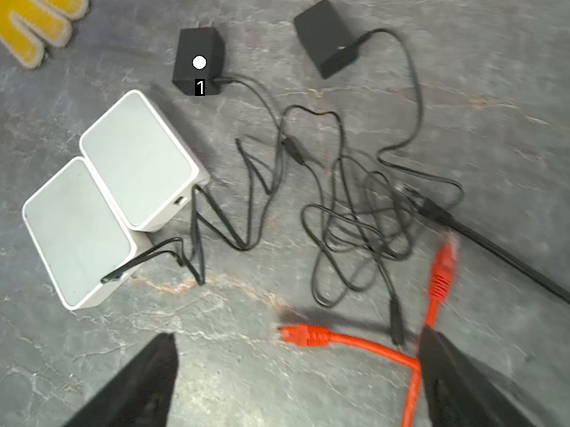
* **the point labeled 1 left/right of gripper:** left
